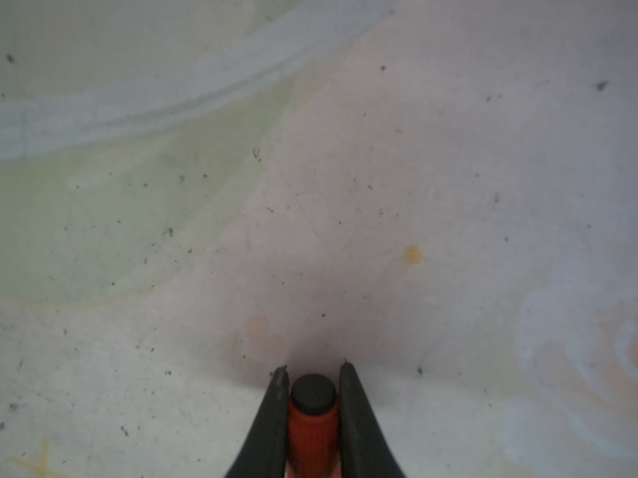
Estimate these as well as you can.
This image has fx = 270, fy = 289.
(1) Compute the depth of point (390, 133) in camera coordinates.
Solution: 8.3 centimeters, roughly.
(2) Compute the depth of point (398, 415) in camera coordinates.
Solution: 9.9 centimeters, roughly.
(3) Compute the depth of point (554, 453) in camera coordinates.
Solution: 9.6 centimeters, roughly.
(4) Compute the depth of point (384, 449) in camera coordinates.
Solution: 6.3 centimeters, roughly.
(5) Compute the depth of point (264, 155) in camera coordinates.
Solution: 8.7 centimeters, roughly.
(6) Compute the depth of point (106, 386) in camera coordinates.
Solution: 10.6 centimeters, roughly.
